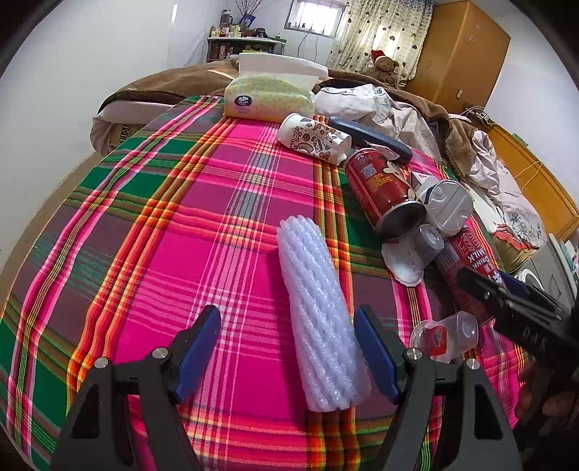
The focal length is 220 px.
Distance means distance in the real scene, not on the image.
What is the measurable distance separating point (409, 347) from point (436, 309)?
0.05m

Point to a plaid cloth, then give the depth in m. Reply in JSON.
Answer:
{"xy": [224, 203], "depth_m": 0.173}

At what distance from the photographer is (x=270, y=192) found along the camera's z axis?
0.631 feet

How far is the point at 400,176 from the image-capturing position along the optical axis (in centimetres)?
16.7

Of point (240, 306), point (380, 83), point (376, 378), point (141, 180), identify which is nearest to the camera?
point (376, 378)

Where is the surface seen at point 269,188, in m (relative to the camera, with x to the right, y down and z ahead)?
(-0.015, -0.056, 0.196)

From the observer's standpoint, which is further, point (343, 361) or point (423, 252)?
point (423, 252)

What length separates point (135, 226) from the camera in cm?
14.0

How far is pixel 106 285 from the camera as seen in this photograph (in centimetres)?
10.9

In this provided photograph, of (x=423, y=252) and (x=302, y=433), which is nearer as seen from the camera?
(x=302, y=433)

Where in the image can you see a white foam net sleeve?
[318, 312]

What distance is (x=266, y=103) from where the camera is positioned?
262 mm

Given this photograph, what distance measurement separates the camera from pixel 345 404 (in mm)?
80

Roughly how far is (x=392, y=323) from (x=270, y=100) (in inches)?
11.95

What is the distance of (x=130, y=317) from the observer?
10.3 cm

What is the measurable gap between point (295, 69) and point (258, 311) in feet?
1.06

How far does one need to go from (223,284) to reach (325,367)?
0.251 feet

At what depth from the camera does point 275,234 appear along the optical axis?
0.540 feet

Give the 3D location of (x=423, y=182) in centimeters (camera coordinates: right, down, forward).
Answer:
(15.5, -7.8, 21.0)
